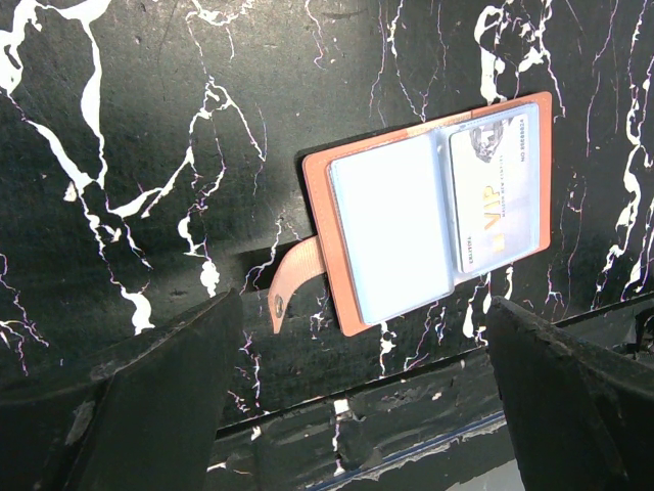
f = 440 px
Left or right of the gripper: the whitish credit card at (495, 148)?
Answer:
right
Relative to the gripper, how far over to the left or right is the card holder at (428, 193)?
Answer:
1.4 in to the right
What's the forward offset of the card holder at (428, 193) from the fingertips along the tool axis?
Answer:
3.8 in
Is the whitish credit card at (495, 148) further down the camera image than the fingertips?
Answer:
no
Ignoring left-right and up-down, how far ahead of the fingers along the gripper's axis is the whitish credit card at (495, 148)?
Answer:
4.8 in
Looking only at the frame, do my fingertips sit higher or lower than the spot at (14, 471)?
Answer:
higher
